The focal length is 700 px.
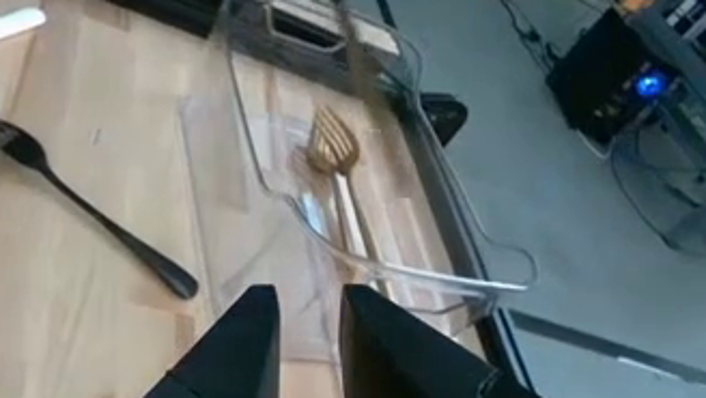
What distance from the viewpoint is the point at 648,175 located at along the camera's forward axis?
3.610 meters

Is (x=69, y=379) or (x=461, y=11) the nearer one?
(x=69, y=379)

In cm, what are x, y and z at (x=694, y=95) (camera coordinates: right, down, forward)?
(149.3, -45.7, 331.6)

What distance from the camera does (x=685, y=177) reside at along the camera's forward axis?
3.643 m

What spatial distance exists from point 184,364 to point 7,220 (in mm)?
331

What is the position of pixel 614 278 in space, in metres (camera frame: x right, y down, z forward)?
(0.935, 0.290, 2.685)

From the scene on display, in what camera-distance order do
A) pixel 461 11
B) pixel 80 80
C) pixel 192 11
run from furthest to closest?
pixel 461 11 → pixel 192 11 → pixel 80 80

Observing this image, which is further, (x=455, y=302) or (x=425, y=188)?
(x=425, y=188)

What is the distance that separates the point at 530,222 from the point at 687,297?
76.9 centimetres

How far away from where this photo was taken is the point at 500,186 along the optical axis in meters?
2.699

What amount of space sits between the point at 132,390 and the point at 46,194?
130mm

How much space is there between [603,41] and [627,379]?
5.835 feet

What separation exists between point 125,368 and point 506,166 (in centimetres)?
261.5

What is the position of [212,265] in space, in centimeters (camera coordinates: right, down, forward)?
(-8.8, 4.1, 42.5)

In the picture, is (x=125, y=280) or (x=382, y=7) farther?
(x=382, y=7)

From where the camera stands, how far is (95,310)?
0.354 m

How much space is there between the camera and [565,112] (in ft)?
11.668

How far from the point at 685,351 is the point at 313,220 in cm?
244.2

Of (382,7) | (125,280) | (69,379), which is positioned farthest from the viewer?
(382,7)

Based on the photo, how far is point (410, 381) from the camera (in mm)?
77

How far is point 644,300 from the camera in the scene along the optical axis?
269.9cm

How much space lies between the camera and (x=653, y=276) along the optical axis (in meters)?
2.878

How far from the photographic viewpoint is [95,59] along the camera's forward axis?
1.632 ft
